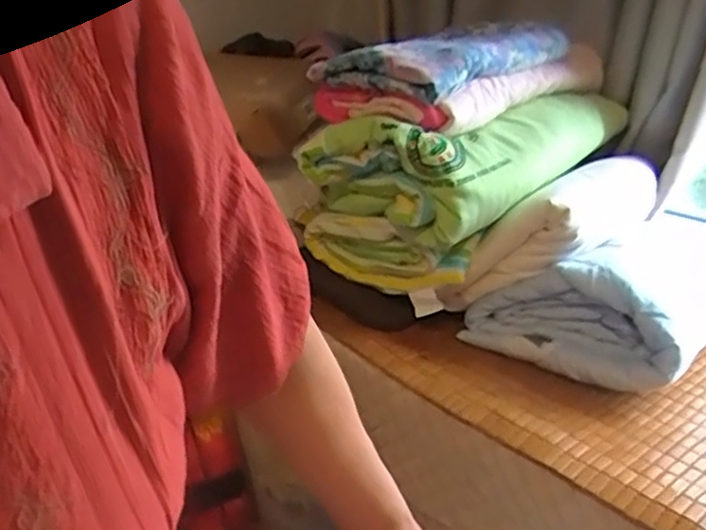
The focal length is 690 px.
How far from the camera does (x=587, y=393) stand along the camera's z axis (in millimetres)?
957

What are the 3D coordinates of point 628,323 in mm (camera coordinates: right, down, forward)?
(370, 78, 928)

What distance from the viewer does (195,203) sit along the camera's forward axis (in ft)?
1.011

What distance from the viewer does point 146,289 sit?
288 millimetres

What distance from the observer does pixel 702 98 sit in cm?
116.4

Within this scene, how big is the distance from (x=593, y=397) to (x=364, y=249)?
1.358 feet

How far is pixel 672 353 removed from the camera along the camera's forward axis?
0.884 meters

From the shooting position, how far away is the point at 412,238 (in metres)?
1.001

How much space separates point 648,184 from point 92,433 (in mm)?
1193

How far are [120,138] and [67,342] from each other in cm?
8.1

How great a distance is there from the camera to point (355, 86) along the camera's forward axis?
106.7cm

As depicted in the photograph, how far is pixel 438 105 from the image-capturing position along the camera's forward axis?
0.991m

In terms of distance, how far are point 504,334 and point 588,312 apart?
4.98 inches

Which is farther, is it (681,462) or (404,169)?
(404,169)

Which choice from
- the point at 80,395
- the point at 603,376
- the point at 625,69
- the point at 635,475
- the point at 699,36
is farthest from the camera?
the point at 625,69

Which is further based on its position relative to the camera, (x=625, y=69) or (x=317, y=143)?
(x=625, y=69)

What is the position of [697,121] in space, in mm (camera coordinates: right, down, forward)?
(597, -248, 1197)

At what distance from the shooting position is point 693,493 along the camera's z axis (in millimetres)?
766

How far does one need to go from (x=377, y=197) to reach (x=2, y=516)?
87.5 centimetres

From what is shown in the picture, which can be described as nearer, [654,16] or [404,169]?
[404,169]

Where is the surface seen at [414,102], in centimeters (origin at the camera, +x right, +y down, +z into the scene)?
(8.8, -23.1, 98.5)

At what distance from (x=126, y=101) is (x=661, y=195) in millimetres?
1169

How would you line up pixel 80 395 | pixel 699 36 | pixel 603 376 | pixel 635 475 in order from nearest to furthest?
pixel 80 395 < pixel 635 475 < pixel 603 376 < pixel 699 36
